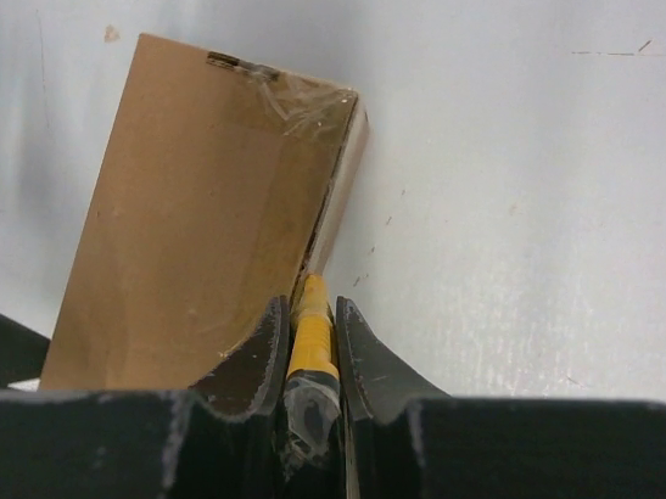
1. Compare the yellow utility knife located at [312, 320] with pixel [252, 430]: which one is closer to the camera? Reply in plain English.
Of the yellow utility knife located at [312, 320] and pixel [252, 430], the camera is closer to pixel [252, 430].
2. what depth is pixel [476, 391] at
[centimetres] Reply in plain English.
From the lens, pixel [476, 391] is about 21.7 cm away.
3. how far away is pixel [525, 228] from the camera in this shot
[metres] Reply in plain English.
The distance between the lens and pixel [525, 228] is 0.214 m.
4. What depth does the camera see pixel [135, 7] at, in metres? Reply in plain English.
Pixel [135, 7] has a depth from the camera of 0.245 m.
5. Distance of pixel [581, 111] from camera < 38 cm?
Yes.
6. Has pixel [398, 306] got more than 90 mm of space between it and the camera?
Yes.
